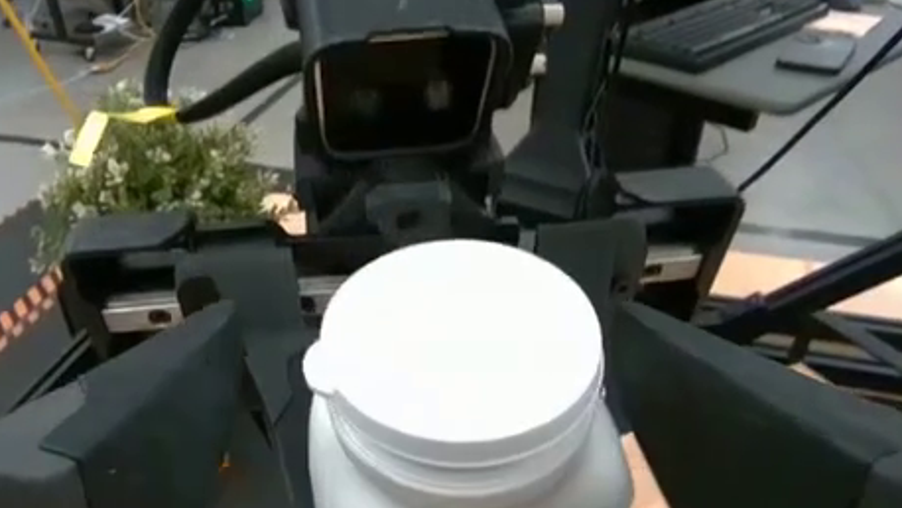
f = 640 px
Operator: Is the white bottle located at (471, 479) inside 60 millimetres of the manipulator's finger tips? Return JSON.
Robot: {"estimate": true}
